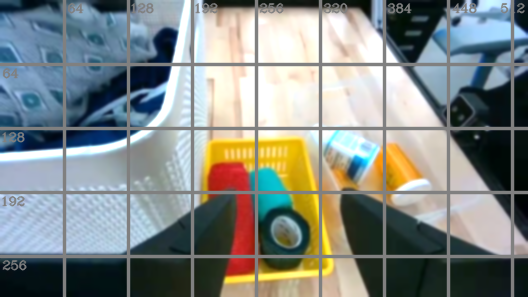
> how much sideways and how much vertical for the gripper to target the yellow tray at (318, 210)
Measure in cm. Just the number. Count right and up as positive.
4.1, -9.1
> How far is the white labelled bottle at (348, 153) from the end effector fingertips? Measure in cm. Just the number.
23.4
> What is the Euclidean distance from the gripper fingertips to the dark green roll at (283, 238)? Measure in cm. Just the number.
16.7
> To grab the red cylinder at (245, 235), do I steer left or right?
left
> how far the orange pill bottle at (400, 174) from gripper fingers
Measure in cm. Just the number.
27.1
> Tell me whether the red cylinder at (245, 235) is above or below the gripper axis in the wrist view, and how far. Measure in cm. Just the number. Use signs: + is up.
-10.6
